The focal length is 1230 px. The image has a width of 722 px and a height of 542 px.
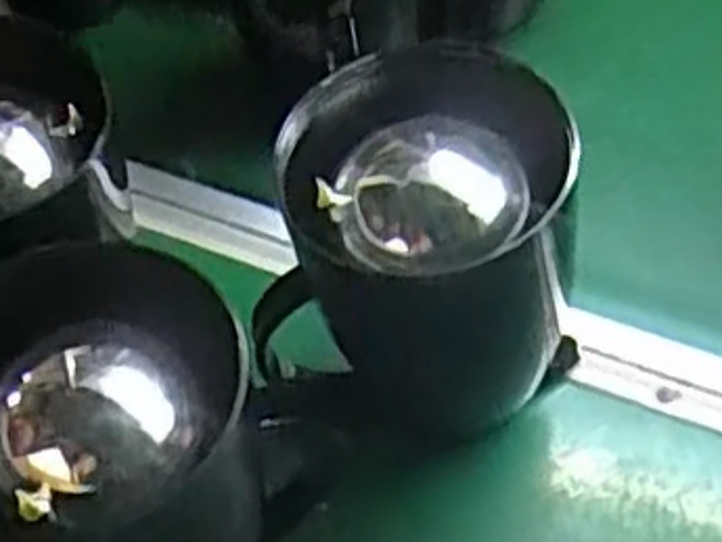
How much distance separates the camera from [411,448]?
0.63 metres

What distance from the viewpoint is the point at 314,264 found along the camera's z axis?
21.87 inches

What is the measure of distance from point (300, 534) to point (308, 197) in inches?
6.76

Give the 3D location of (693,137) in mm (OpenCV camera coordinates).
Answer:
(206, -83, 750)

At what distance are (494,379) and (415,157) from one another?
0.13 meters

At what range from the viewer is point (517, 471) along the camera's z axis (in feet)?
2.04

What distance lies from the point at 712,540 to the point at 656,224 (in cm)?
19.9

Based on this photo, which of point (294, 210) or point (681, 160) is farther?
point (681, 160)

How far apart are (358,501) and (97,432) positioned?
0.17 meters

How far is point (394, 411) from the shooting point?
0.62 meters

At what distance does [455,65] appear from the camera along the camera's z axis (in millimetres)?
573

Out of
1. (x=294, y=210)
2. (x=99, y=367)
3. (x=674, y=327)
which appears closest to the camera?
(x=99, y=367)

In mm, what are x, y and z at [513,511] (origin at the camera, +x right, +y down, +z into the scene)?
(76, 119, 609)

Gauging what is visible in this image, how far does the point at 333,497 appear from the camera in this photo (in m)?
0.61

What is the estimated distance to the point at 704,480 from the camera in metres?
0.63

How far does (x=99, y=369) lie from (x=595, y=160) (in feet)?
1.21

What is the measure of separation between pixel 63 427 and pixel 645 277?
0.36 meters

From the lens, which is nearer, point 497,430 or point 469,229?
point 469,229

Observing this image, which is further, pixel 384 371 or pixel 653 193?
pixel 653 193

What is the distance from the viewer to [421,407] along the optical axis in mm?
622

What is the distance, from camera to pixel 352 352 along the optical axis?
596 millimetres

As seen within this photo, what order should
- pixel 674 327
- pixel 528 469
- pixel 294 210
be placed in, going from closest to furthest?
pixel 294 210 → pixel 528 469 → pixel 674 327

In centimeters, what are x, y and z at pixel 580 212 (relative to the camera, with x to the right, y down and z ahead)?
(13.0, -3.5, 72.2)
